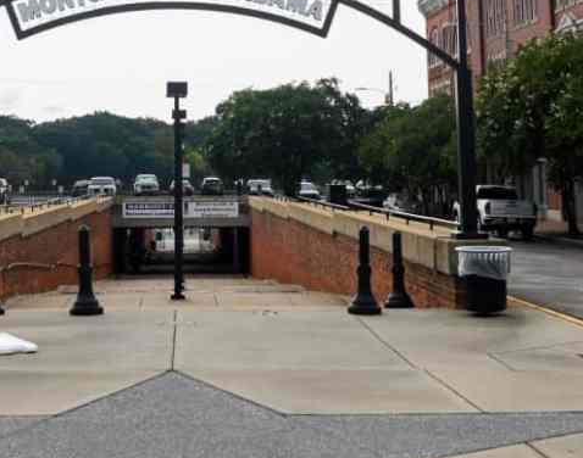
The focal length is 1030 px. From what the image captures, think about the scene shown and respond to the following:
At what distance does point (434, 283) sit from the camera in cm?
1513

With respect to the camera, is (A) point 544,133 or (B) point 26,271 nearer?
(B) point 26,271

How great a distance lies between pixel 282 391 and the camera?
8.63 m

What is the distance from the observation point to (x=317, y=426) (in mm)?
7523

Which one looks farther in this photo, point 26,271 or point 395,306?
point 26,271

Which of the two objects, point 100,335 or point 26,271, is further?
point 26,271

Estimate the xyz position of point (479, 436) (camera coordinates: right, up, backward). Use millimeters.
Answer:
(1272, -1415, -7363)

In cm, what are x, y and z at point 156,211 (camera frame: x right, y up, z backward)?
(-626, 81, -4761)

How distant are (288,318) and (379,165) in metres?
48.2

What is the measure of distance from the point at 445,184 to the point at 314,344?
44180mm

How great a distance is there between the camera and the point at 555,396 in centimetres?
871

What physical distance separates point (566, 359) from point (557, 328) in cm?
192

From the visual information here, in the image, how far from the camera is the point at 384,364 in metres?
9.99

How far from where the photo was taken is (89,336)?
11427 millimetres

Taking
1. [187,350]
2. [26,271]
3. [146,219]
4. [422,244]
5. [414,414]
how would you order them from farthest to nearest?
1. [146,219]
2. [26,271]
3. [422,244]
4. [187,350]
5. [414,414]

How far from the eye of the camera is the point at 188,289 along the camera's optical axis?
29.8m

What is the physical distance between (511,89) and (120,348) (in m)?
30.1

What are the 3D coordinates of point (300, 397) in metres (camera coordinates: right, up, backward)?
(0.06, -1.35, -8.42)

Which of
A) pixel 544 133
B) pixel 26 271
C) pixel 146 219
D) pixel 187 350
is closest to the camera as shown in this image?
pixel 187 350

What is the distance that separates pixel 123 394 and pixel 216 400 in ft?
2.60

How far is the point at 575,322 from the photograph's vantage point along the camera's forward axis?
1299cm

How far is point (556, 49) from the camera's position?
3764 cm

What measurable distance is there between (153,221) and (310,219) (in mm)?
21075
